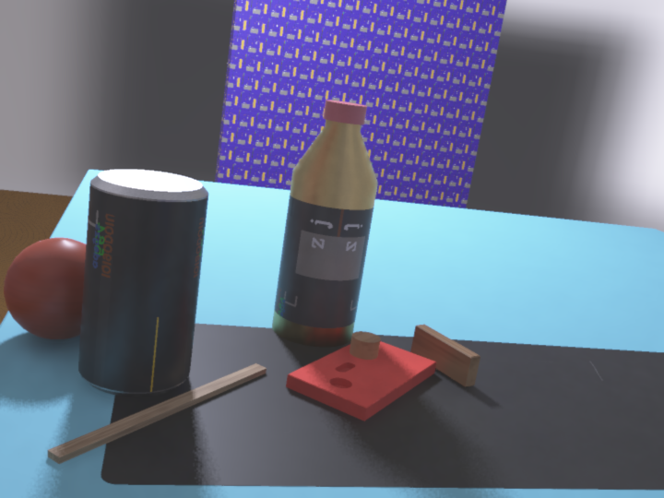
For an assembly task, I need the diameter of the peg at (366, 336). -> 20 millimeters.
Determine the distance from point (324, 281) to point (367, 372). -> 76 millimeters.
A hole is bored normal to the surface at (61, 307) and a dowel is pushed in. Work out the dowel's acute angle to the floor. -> 0 degrees.
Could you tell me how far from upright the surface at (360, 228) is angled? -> 0 degrees.
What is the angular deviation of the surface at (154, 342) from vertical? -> 0 degrees.
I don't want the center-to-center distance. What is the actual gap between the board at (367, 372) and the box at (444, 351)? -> 6 millimeters.
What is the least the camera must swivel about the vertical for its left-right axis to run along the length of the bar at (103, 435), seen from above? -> 56 degrees.
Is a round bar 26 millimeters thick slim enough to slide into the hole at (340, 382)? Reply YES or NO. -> NO.
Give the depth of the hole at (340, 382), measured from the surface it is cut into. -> 5 millimeters.
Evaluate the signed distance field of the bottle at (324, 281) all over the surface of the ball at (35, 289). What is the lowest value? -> 121 millimeters.
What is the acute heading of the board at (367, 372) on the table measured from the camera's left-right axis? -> 57 degrees.
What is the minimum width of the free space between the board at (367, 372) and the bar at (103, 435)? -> 21 millimeters.
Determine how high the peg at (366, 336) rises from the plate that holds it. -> 13 millimeters.
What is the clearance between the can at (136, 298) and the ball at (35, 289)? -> 10 millimeters.
